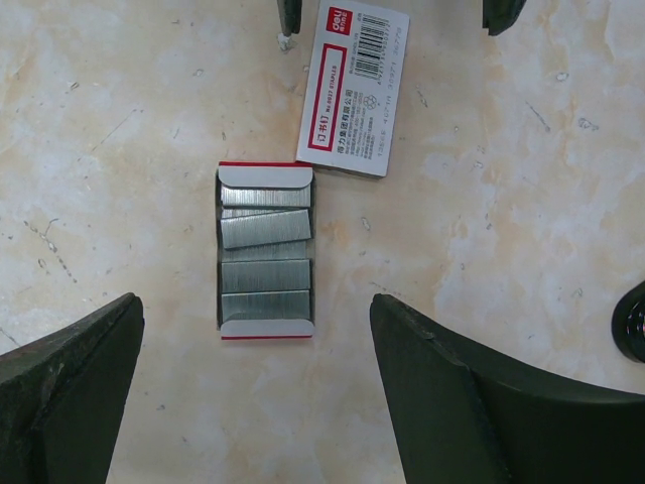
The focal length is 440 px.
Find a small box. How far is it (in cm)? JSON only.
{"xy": [360, 35], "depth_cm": 17.6}
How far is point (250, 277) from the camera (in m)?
0.178
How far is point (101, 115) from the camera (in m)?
0.179
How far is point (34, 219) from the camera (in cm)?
17.7
